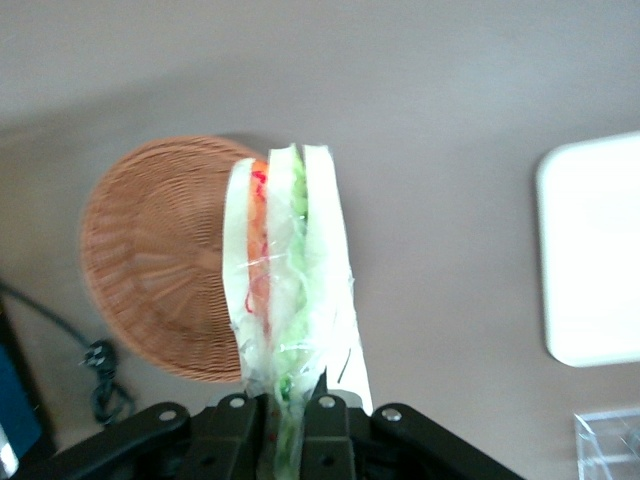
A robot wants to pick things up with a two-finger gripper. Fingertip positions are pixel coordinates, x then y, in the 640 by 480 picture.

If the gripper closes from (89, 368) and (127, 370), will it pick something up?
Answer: Yes

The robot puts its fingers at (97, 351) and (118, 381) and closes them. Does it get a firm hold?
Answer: No

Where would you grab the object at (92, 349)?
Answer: [[87, 377], [127, 383]]

